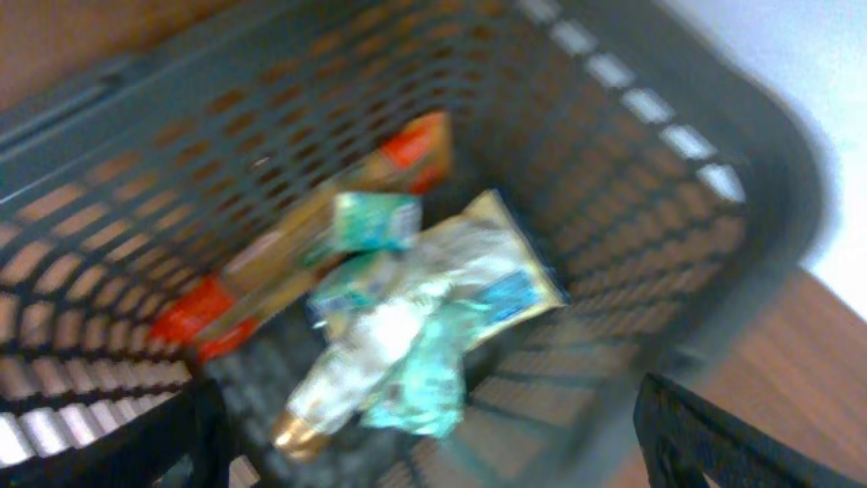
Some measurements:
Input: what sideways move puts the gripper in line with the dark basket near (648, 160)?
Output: Right: 15 cm.
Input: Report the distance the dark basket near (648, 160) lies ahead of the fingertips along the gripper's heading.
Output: 24 cm.
